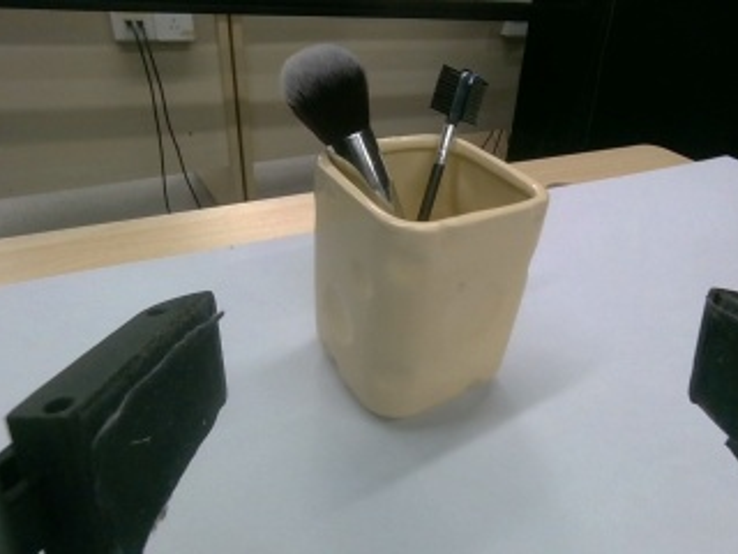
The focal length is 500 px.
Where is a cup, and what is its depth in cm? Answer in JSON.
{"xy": [418, 280], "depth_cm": 18.5}
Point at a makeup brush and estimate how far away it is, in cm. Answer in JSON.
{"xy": [457, 95], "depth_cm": 24.1}
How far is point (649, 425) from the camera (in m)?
0.251
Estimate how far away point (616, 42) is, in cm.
130.7
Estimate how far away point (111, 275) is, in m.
0.305
